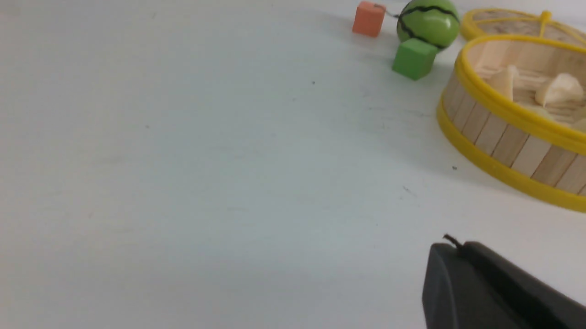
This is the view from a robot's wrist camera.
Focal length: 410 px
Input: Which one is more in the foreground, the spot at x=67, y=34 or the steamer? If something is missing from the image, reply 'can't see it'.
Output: steamer
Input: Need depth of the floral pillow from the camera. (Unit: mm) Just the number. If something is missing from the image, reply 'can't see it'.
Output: can't see it
